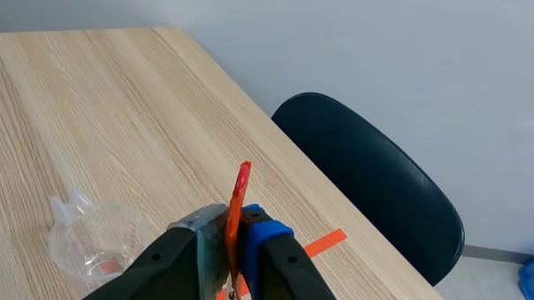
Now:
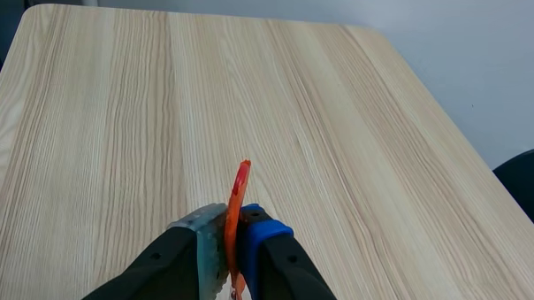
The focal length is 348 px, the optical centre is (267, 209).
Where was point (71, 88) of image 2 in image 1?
out of view
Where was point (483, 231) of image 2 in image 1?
[265, 155]
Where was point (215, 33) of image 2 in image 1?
[41, 48]
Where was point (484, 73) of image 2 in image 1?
[262, 51]
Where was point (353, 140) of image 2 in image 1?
[173, 115]
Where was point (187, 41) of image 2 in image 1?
[18, 58]
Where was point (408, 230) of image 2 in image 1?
[218, 164]
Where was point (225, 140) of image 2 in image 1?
[77, 132]
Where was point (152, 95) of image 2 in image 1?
[3, 108]
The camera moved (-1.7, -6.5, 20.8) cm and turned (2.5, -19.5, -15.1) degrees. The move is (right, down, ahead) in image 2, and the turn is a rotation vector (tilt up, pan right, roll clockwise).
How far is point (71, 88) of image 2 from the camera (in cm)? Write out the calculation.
Match in image 1: out of view, so can't triangulate
Depth ≈ 41.6 cm
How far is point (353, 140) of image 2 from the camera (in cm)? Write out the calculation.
Match in image 1: (173, 115)
Lens distortion: small
Corrected for the turn = (173, 115) rotated by (-2.5, 19.5, 15.1) degrees = (317, 128)
Parallax in x = 317 - 353 = -36 px
Pixels from centre = 317 - 267 = 50 px
Depth = (focal length · move right - pixels from centre · move ahead) / parallax = (348 · (-1.7) - 50 · 20.8) / (-36) = (-591.6 - 1040) / (-36) = -1631.6 / (-36) = 45.3 cm
